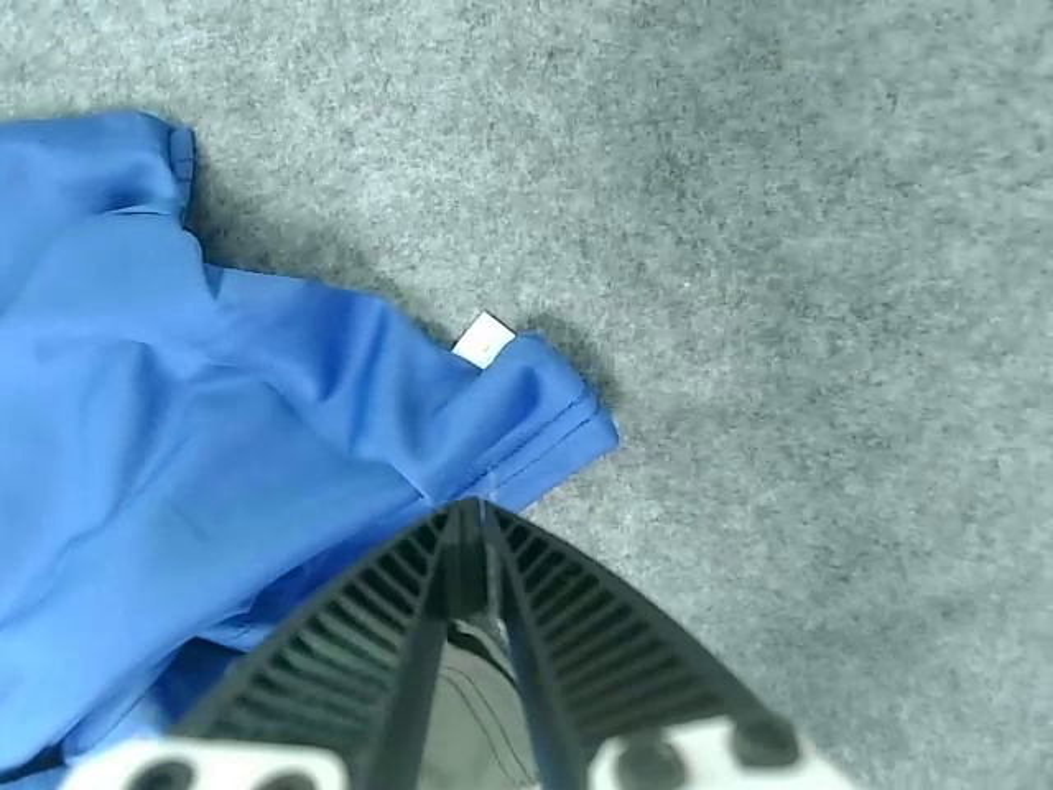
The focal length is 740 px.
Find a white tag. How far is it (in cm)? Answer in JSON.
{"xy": [481, 341], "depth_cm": 23.2}
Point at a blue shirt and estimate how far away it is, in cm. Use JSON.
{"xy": [216, 428], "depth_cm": 21.4}
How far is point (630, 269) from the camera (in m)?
0.230
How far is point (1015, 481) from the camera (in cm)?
23.5
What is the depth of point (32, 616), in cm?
19.8
